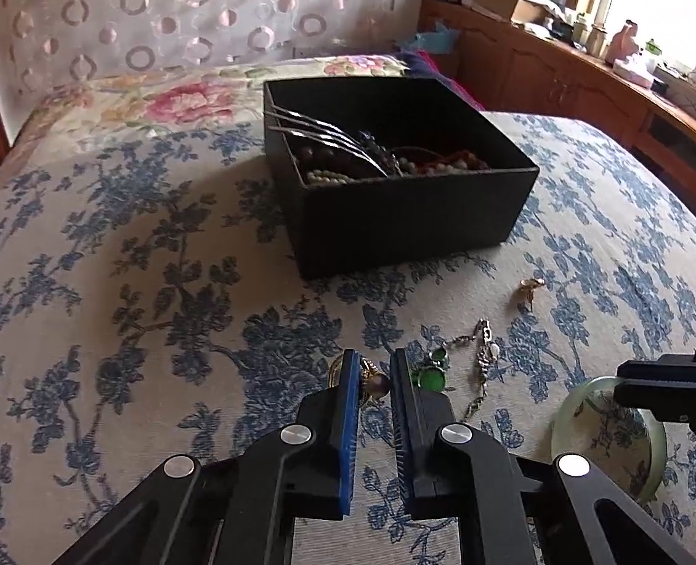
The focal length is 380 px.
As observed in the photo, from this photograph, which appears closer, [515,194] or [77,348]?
[77,348]

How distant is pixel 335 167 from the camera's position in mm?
245

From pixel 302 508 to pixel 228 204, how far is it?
0.192 m

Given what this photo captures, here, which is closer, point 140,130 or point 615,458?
point 615,458

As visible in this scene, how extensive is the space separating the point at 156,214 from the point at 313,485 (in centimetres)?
19.9

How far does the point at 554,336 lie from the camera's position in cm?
17.7

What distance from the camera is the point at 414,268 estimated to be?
20.0 cm

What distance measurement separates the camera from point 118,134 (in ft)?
2.698

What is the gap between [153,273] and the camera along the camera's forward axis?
18.3 centimetres

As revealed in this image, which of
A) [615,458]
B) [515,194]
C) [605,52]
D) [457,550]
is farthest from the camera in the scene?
[605,52]

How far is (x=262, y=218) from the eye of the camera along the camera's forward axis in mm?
217

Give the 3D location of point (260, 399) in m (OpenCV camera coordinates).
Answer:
(-0.036, 0.048, 0.147)

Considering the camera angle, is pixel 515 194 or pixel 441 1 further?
pixel 441 1

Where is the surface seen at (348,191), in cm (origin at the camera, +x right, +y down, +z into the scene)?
(0.0, -3.7, 15.0)

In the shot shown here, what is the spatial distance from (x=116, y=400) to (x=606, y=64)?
177.8cm

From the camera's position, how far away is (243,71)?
3.668ft

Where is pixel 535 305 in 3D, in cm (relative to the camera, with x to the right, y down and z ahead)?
(10.3, 1.4, 19.1)

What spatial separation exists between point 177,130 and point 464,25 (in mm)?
1566

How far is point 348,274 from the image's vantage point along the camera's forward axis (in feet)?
0.635

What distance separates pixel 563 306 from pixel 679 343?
0.326 feet

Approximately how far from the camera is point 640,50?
99.9 centimetres

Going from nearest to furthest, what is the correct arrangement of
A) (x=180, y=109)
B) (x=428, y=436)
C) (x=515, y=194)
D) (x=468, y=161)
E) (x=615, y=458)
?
(x=428, y=436) < (x=615, y=458) < (x=515, y=194) < (x=468, y=161) < (x=180, y=109)

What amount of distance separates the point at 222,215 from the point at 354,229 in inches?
3.67
